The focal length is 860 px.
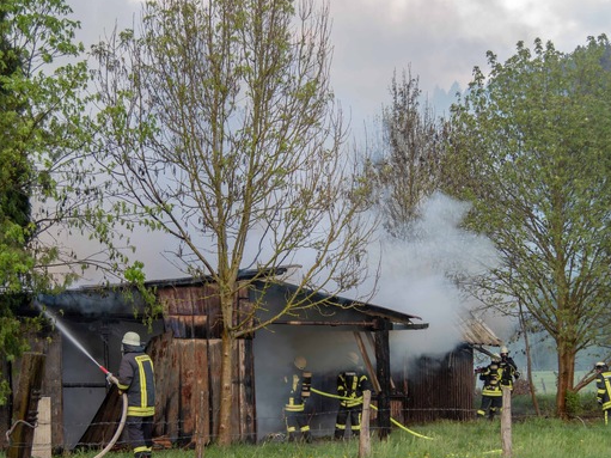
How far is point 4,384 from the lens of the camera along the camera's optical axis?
42.7ft

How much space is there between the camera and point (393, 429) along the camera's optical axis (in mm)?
18577

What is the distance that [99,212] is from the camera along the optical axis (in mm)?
14168

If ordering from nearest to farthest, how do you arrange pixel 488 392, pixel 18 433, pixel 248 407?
pixel 18 433 → pixel 248 407 → pixel 488 392

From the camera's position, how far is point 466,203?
2457cm

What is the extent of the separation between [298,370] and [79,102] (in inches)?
345

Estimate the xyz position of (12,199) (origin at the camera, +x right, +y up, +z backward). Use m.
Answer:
(-4.91, 0.50, -14.16)

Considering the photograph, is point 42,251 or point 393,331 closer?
point 42,251

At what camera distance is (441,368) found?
2434 cm

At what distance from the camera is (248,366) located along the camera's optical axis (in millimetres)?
15777

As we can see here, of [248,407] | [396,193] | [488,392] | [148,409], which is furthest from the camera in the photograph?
[396,193]

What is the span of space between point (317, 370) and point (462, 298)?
5120 mm

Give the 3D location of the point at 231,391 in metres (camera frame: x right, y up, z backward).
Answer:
(-1.28, -2.82, -14.78)

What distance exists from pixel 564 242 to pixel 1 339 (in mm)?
14689

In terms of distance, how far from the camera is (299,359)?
19207 mm

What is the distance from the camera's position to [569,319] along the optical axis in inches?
897

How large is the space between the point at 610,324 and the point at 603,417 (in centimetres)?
255

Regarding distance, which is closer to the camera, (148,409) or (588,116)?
(148,409)

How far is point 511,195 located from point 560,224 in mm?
1669

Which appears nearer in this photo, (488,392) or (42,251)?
(42,251)

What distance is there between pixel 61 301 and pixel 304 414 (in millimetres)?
7268

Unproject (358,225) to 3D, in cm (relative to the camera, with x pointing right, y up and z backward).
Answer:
(87, 6, -1438)

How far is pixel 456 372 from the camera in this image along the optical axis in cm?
2487
